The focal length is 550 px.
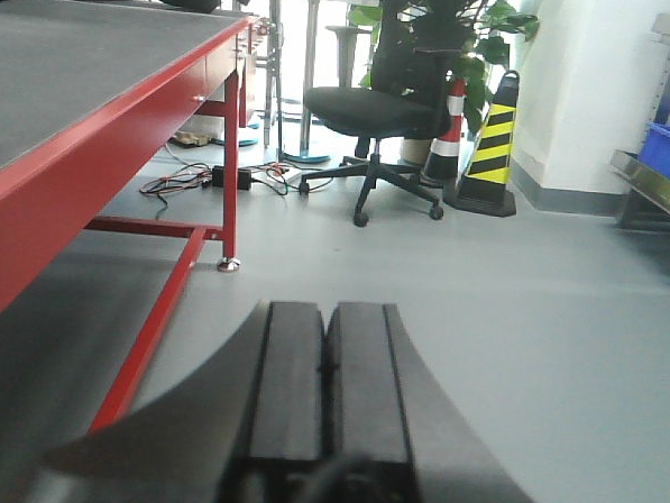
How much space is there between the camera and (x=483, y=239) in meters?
2.25

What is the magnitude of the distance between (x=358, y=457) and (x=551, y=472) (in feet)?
4.40

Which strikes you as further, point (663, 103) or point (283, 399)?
point (663, 103)

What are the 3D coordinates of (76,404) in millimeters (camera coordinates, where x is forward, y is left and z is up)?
(1269, 589, -349)

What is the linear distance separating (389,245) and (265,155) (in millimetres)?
1116

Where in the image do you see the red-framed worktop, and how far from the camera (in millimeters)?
[93, 116], 642 millimeters

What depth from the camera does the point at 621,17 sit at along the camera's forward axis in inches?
85.82

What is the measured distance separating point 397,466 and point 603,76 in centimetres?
258.1

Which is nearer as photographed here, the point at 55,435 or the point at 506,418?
the point at 55,435

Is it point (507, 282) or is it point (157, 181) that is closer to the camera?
point (507, 282)

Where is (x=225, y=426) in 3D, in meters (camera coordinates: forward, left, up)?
(0.078, 0.015, -0.024)

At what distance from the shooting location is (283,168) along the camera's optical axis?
105.32 inches

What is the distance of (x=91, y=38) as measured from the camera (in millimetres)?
954

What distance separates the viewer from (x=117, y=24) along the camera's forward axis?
4.426 feet

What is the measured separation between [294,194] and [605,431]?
155.1cm

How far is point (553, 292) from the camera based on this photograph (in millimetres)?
1933

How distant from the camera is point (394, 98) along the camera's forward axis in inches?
92.77

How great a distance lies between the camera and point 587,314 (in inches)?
71.97
